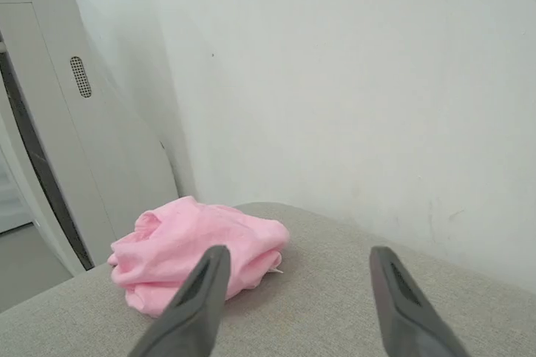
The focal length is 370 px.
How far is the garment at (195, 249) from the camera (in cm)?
36.6
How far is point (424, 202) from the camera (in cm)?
56.2
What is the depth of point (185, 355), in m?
0.075
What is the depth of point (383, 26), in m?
0.500
